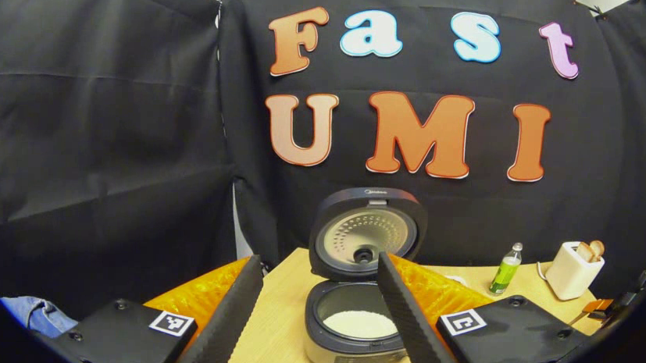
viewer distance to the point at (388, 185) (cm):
87.9
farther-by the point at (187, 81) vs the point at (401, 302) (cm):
75.1
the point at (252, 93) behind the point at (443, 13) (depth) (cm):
42.9
